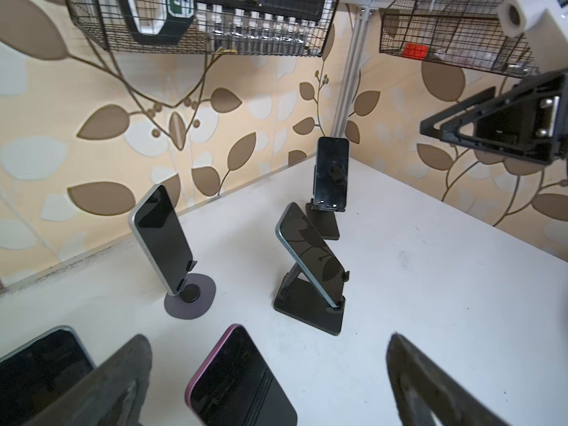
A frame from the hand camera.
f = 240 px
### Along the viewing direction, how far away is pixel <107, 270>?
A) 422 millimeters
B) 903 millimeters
A

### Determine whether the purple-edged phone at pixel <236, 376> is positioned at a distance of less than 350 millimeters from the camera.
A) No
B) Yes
B

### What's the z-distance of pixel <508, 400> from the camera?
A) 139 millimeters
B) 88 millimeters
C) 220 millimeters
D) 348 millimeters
D

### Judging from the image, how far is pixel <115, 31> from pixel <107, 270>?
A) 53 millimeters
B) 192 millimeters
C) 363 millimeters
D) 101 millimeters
C

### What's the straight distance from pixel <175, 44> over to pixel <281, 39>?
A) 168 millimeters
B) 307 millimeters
A

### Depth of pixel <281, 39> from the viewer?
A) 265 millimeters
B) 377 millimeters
B

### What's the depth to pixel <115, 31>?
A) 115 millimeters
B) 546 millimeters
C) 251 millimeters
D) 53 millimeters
C

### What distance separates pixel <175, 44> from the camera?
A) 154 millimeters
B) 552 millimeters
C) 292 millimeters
C

